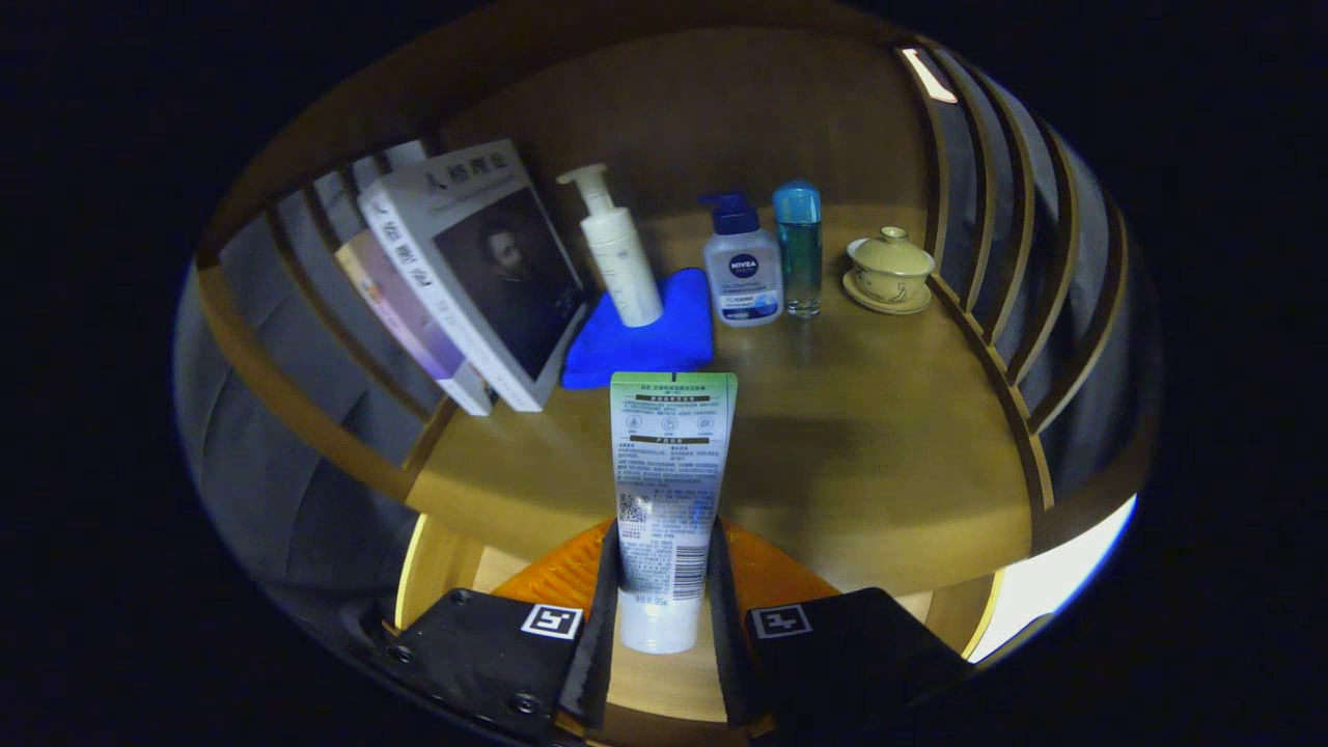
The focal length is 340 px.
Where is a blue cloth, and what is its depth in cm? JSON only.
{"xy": [666, 346], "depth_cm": 28.9}
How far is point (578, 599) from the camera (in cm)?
7.5
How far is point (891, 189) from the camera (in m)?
0.234
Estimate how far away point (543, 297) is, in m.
0.306
